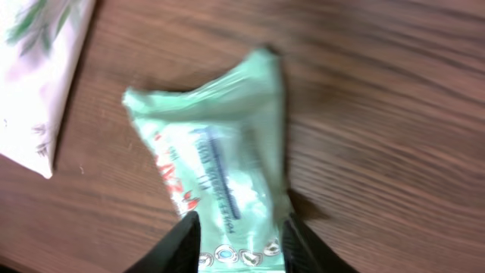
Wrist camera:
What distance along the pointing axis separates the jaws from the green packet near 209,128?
0.035 m
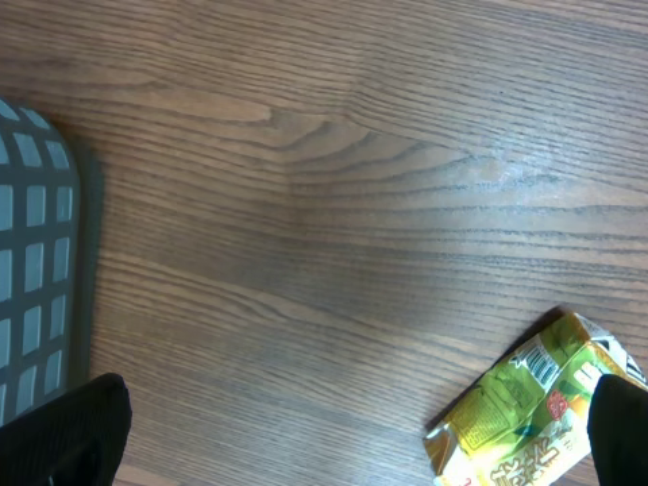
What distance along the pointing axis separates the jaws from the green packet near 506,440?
0.109 m
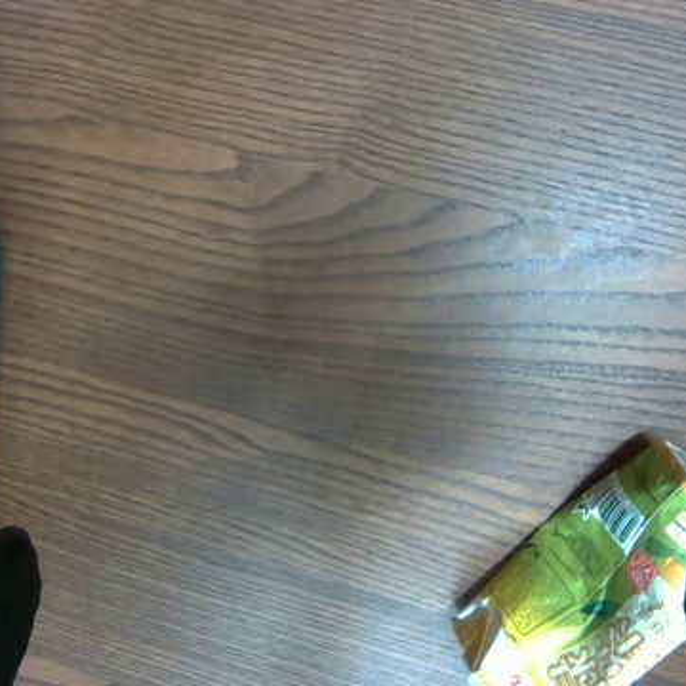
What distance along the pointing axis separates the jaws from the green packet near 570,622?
0.109 m
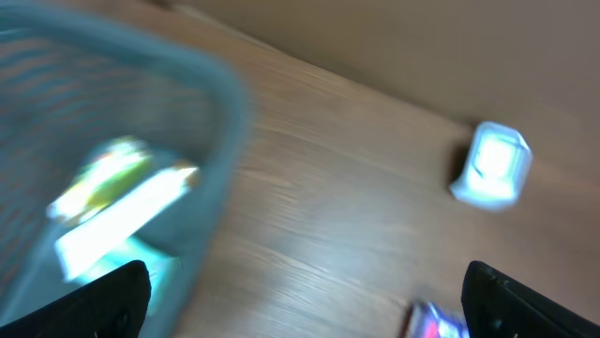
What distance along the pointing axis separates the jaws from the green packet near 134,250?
0.272 m
